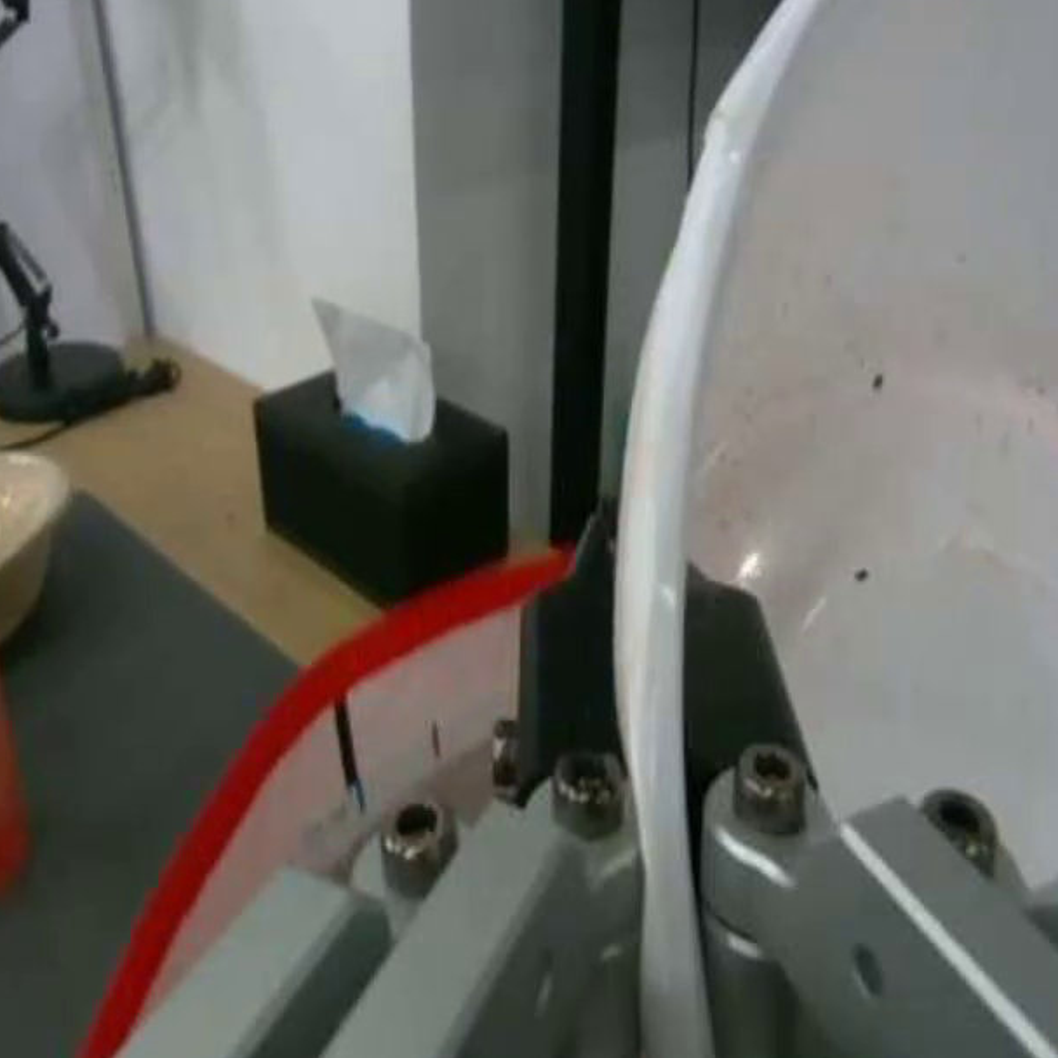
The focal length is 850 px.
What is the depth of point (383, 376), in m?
0.700
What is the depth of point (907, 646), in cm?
18.9
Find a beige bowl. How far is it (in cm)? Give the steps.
Location: (23, 491)
Endpoints: (20, 453), (20, 623)
Span in the image = 623 - 453 = 170 px
True span: about 13.1 cm
Distance from the camera = focal length * true span / span in the image = 850 * 13.1 / 170 = 65.5 cm
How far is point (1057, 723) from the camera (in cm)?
18.9
